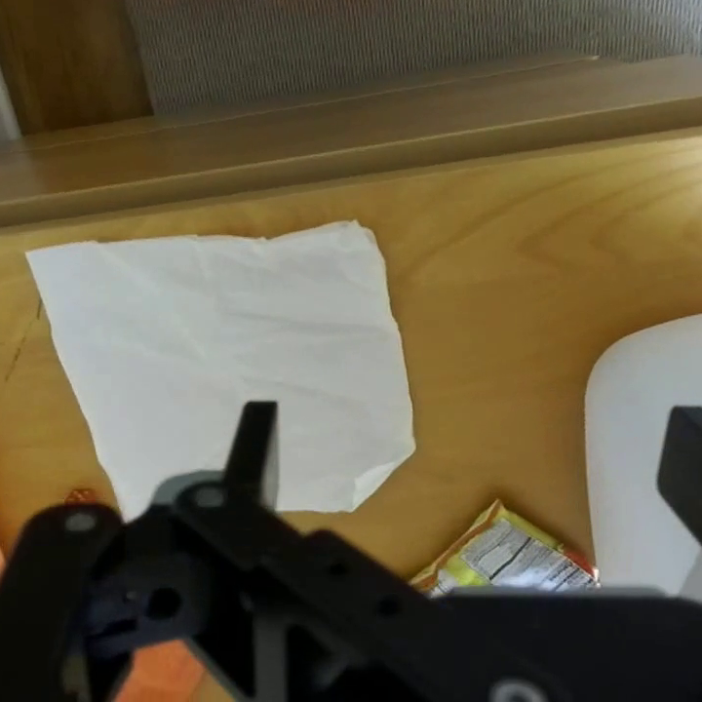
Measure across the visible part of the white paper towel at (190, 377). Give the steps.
Actual span ≈ 20.8 cm
Edges: (73, 387), (403, 361)
Apparent span = √((403 - 73)² + (387 - 361)²) = 331 px
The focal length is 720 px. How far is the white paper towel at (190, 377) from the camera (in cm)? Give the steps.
Depth = focal length · actual span / apparent span = 720 · 20.8 / 331 = 45.2 cm
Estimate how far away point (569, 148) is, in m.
0.382
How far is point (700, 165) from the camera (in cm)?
37.4
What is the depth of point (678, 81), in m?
0.444
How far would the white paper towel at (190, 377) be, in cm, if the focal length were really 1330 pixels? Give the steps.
Depth = focal length · actual span / apparent span = 1330 · 20.8 / 331 = 83.6 cm
